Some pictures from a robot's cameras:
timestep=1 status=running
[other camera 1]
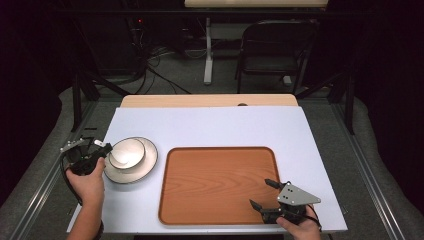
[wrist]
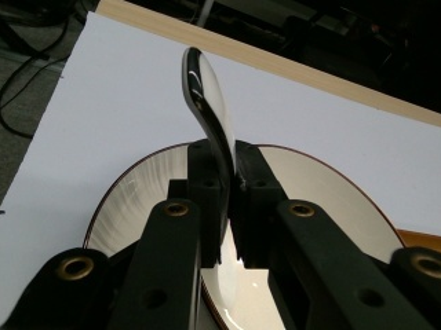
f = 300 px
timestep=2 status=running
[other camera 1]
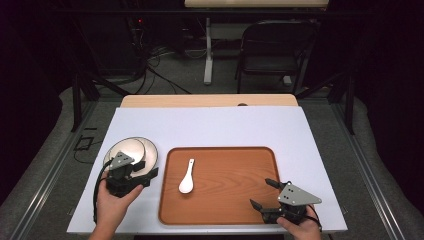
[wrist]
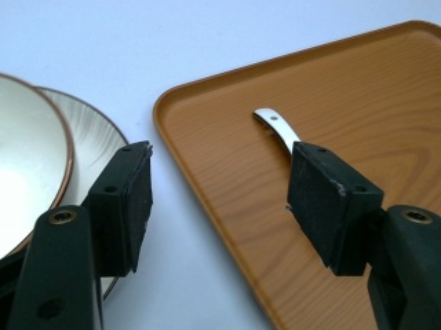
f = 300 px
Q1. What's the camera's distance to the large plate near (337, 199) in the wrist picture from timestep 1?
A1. Roughly 0.166 m from the viewpoint.

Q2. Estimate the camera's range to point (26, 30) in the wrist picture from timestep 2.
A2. Looks like 0.254 m.

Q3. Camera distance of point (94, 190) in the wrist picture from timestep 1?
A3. 0.182 m.

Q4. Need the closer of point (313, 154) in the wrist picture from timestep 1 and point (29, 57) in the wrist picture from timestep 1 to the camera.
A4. It's point (313, 154) in the wrist picture from timestep 1.

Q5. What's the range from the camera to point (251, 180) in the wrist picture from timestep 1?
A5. About 0.086 m.

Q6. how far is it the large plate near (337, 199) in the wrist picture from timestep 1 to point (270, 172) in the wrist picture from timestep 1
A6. I get 0.090 m.

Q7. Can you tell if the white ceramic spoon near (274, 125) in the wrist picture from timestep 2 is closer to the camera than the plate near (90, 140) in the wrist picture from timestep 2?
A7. No

